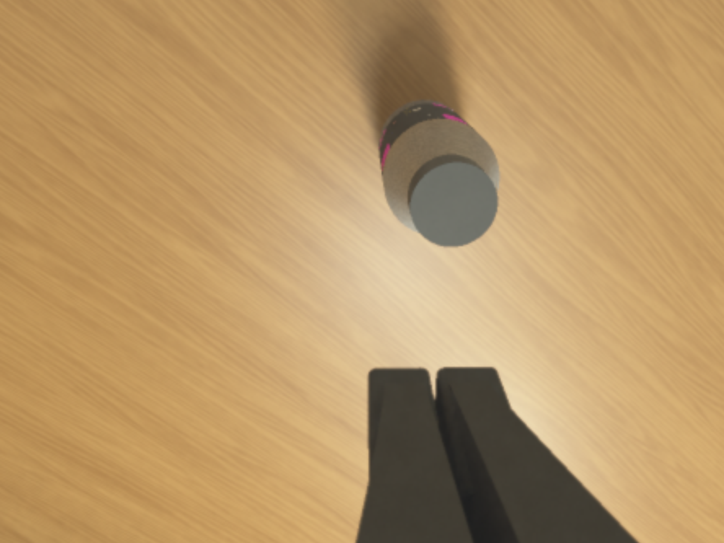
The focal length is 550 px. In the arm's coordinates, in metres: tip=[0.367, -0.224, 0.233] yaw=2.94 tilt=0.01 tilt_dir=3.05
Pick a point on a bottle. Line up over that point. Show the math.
Bottle: pixel (437, 173)
Spot straight below the gripper: (391, 184)
Offset right in the image ≈ 0.013 m
Offset up in the image ≈ 0.010 m
Image right, in the arm's axes = (cos(yaw), sin(yaw)) = (cos(2.94), sin(2.94)) = (-0.980, 0.200)
Image up, in the arm's axes = (-sin(yaw), cos(yaw)) = (-0.200, -0.980)
Move = offset right · image right + offset up · image up = 0.013 · (-0.980, 0.200) + 0.010 · (-0.200, -0.980) = (-0.015, -0.007) m
New position = tip + move = (0.367, -0.224) + (-0.015, -0.007) = (0.352, -0.231) m
Length of the move = √((-0.015)² + (-0.007)²) = 0.017 m
Lined up before moving (within 0.02 m)? 0.017 < 0.02, so yes
